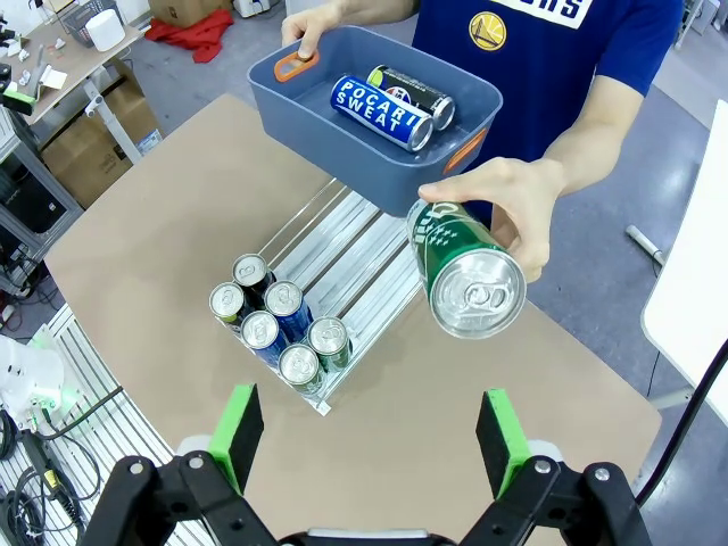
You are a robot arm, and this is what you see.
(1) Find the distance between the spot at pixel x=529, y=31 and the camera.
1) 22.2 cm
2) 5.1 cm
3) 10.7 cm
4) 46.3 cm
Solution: 4
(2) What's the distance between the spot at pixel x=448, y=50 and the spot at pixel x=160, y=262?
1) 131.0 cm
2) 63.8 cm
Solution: 2
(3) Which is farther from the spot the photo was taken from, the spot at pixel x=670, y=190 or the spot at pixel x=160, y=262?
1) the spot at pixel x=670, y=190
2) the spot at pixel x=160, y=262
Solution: 1
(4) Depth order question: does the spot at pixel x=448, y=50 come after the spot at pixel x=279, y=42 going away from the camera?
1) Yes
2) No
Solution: 2
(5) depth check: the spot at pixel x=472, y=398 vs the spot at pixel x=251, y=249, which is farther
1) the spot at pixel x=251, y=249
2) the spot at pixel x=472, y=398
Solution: 1
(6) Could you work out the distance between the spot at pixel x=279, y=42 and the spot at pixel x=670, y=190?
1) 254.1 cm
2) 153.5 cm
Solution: 1
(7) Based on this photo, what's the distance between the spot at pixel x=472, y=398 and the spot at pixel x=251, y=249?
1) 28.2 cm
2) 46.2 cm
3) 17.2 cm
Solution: 2
